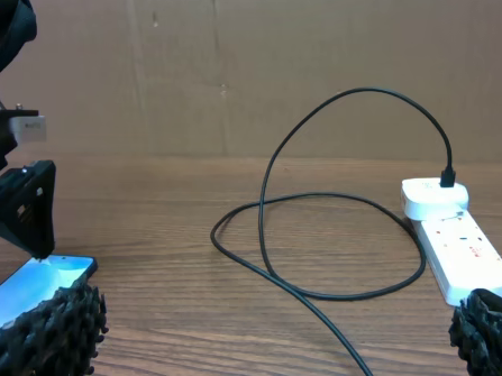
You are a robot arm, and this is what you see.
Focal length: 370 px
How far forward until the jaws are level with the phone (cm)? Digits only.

21.2

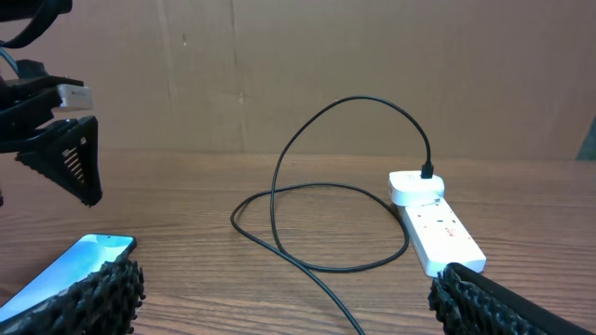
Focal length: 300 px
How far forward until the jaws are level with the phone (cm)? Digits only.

21.5

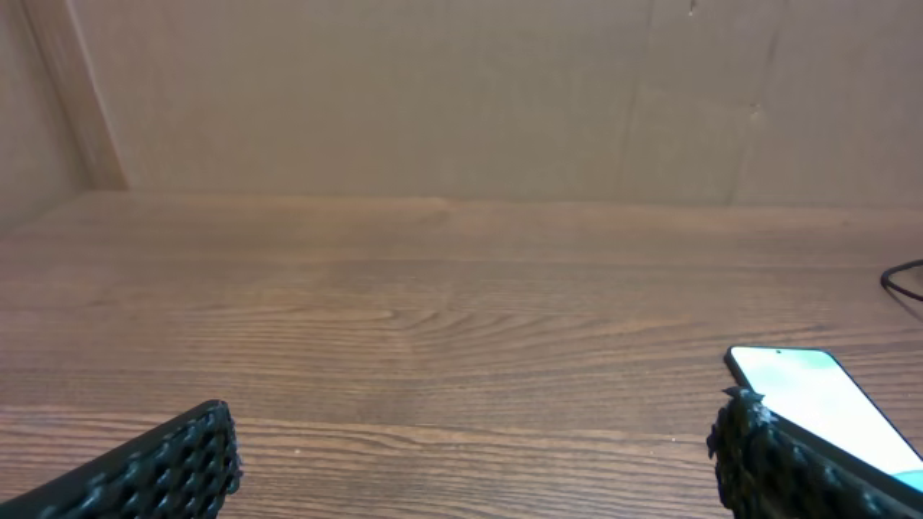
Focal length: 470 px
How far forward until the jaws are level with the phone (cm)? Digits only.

17.2

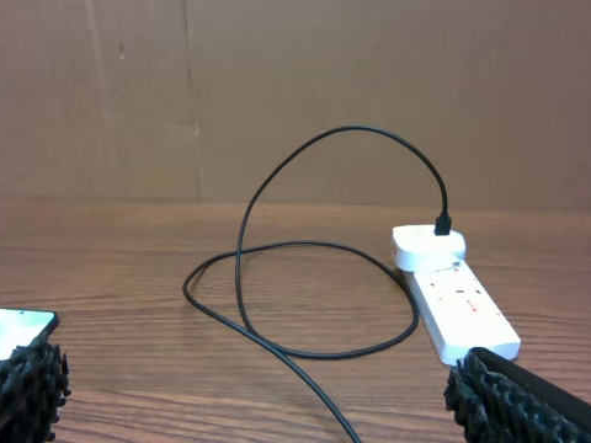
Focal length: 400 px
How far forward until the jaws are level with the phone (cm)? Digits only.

21.5

